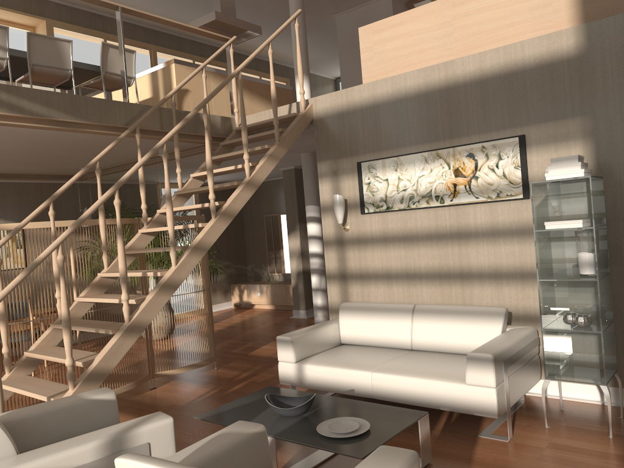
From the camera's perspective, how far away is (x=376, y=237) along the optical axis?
4988 millimetres

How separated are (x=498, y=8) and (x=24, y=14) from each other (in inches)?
260

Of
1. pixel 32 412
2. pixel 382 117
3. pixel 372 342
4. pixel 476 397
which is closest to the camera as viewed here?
pixel 32 412

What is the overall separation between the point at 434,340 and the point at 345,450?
1.65 meters

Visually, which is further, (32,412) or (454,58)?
(454,58)

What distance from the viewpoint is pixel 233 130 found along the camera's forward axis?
19.6 feet

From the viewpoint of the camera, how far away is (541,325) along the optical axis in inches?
138

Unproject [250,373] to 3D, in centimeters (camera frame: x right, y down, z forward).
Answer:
(-62, 141, 545)

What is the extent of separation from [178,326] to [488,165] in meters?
6.00

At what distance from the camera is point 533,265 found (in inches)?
163

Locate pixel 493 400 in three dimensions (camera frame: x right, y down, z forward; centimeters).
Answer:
(109, 100, 324)

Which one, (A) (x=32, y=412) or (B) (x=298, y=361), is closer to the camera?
(A) (x=32, y=412)

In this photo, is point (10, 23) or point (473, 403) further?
point (10, 23)

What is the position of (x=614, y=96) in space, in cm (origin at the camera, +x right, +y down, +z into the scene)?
(208, -95, 372)

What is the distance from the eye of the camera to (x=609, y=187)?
3.78 metres

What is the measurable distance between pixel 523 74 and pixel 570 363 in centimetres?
214

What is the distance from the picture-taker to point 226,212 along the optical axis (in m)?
4.39

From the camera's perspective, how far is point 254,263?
10.7 metres

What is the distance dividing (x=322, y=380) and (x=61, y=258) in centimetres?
201

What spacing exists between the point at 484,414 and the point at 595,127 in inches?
84.3

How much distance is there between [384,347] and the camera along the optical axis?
14.5 ft

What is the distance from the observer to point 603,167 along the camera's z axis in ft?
12.4

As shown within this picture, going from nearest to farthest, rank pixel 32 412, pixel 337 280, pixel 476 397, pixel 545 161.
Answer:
pixel 32 412 → pixel 476 397 → pixel 545 161 → pixel 337 280
